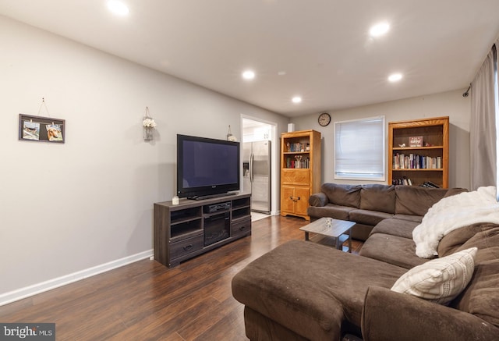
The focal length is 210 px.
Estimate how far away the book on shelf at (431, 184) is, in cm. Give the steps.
Edges: (420, 185), (440, 187)
True size ~ 34.7 cm
Size in pixels = sqrt((440 - 420)**2 + (187 - 185)**2) = 20 px
Distance = focal length * true size / size in pixels = 210 * 34.7 / 20 = 364.4 cm
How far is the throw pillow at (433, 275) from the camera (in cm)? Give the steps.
Edges: (390, 289), (475, 263)
True size ~ 38.2 cm
Size in pixels = sqrt((475 - 390)**2 + (289 - 263)**2) = 89 px
Distance = focal length * true size / size in pixels = 210 * 38.2 / 89 = 90.1 cm
